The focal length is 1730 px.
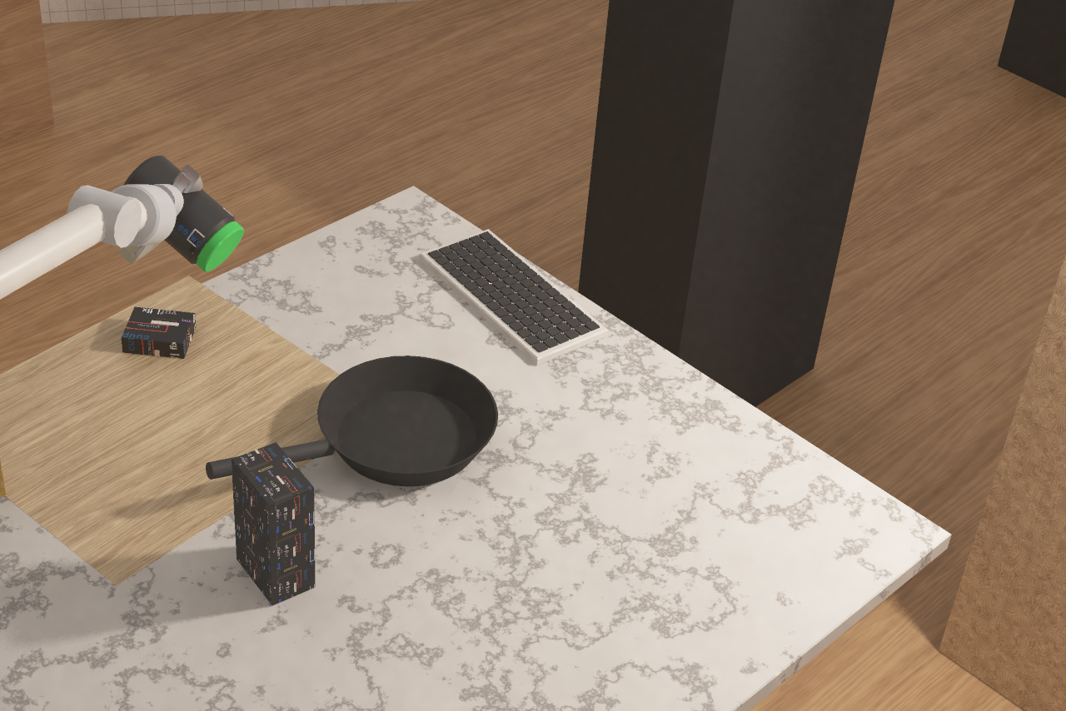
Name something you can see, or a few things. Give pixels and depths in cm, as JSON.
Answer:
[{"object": "box", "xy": [274, 523], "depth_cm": 199.9}, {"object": "pan", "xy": [399, 421], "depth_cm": 235.1}]

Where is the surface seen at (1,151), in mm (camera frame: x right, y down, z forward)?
(-1309, -501, 4269)

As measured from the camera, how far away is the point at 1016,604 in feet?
9.848

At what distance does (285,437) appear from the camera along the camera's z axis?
2.316 meters

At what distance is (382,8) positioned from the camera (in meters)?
4.985

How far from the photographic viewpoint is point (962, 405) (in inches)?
147.94

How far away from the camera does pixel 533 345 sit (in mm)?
2482

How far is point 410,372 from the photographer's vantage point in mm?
2399

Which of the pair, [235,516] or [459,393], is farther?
[459,393]

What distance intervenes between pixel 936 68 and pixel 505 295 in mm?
2744

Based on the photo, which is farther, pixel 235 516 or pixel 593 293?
pixel 593 293

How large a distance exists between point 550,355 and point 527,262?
22.1cm

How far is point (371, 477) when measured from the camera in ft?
7.400

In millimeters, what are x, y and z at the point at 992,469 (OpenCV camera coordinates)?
(953, 238, 3600)

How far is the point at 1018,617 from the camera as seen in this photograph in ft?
9.876

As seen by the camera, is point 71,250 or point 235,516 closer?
point 71,250

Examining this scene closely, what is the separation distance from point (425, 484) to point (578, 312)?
1.384ft

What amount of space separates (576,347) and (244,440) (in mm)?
504
